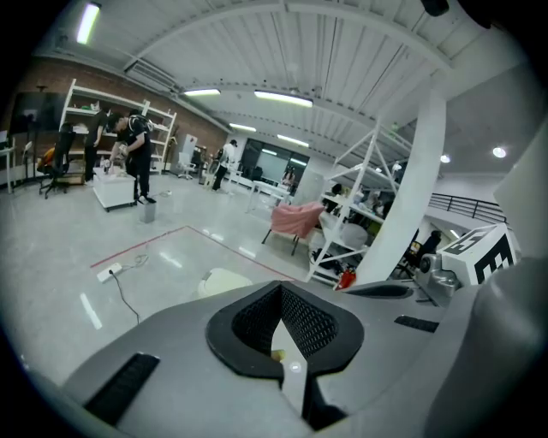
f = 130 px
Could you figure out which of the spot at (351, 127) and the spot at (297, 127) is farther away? the spot at (297, 127)
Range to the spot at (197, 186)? about 339 cm
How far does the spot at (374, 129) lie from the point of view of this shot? about 94 cm
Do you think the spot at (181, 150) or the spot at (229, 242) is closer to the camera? the spot at (229, 242)
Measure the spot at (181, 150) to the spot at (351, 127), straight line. about 500 cm
